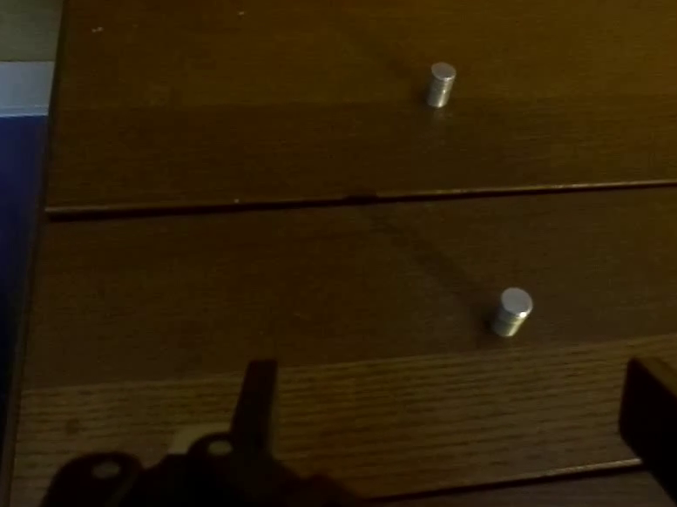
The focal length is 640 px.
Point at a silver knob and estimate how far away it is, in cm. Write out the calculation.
Location: (511, 313)
Endpoints: (505, 337), (520, 288)
Apparent size = √((520 − 505)² + (337 − 288)²) = 51 px
Actual size ≈ 1.9 cm
Distance = focal length × actual size / apparent size = 640 × 1.9 / 51 = 23.8 cm
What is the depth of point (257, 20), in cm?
31.9
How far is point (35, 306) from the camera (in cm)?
23.0
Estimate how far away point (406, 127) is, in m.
0.29
